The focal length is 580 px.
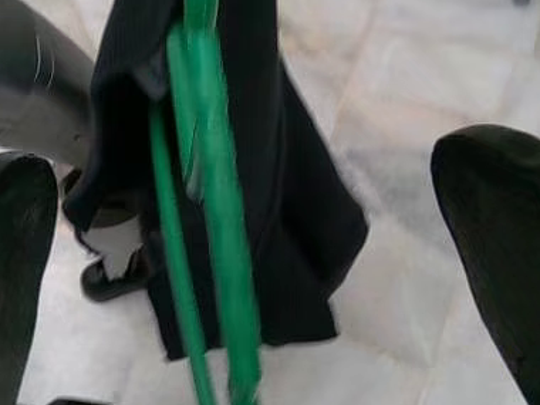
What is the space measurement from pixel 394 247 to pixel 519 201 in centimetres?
75.0

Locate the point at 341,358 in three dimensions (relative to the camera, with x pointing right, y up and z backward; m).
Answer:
(0.093, -0.206, -0.767)

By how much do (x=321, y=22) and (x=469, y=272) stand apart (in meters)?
0.89

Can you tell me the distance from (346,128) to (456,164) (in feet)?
2.60

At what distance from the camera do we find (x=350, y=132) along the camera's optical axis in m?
0.88

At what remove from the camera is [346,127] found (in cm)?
88.3

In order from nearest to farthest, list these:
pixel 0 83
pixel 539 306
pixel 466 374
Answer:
pixel 539 306 → pixel 0 83 → pixel 466 374

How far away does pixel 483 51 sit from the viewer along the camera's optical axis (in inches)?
36.09

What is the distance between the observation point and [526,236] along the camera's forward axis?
8.0cm

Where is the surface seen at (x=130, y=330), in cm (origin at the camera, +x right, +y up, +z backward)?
(-20.1, -18.4, -80.8)

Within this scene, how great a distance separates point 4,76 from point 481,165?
0.29m

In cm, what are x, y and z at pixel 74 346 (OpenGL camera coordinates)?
(-28.3, -20.9, -81.1)

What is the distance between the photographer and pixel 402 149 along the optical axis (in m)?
0.87

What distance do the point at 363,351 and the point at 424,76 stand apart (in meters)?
0.43

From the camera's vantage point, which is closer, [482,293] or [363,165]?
[482,293]

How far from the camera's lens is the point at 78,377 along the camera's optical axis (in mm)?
795

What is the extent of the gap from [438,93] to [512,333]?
0.86 meters

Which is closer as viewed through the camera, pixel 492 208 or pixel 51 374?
pixel 492 208

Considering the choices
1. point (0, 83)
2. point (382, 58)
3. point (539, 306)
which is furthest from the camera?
point (382, 58)

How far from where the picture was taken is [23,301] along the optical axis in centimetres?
7.6

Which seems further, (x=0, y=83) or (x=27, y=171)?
(x=0, y=83)

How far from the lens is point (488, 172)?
0.09 m

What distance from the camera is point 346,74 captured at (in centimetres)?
90.8
